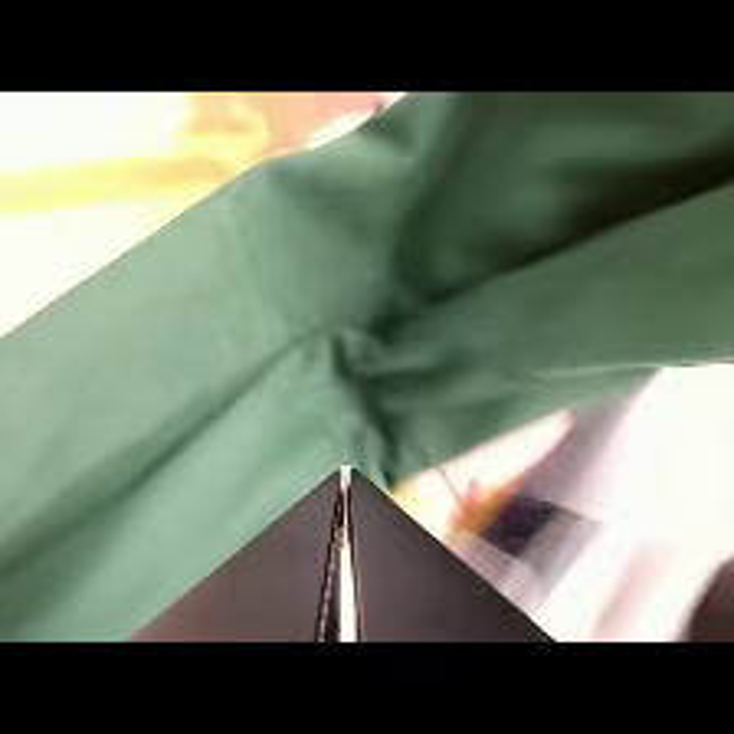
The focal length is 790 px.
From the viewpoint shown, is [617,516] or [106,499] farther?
[617,516]

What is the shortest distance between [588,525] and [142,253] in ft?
1.127

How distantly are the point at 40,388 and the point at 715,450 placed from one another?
0.504 meters

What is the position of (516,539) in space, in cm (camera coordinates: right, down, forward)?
(10.1, 9.3, 45.5)

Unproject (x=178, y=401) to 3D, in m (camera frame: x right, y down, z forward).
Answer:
(-0.060, 0.008, 0.290)

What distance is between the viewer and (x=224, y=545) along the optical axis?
12.50 inches

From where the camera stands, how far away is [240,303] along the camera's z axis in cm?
30.1

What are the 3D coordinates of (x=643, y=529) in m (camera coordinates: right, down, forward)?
(0.207, 0.103, 0.538)

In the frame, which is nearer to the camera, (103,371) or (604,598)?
(103,371)

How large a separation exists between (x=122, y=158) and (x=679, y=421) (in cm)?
42.7

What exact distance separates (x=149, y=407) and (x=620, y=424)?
32.9 centimetres

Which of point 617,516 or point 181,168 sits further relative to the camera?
point 617,516

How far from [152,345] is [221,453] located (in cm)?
5.5

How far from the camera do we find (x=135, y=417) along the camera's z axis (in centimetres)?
27.9

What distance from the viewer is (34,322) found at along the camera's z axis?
0.831 ft

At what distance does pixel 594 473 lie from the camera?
19.33 inches

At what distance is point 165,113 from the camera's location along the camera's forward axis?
27.3cm

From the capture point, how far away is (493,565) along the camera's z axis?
44.4 cm

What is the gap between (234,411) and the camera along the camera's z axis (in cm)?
31.1

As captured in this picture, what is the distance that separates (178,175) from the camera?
10.98 inches

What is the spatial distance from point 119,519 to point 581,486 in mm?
304
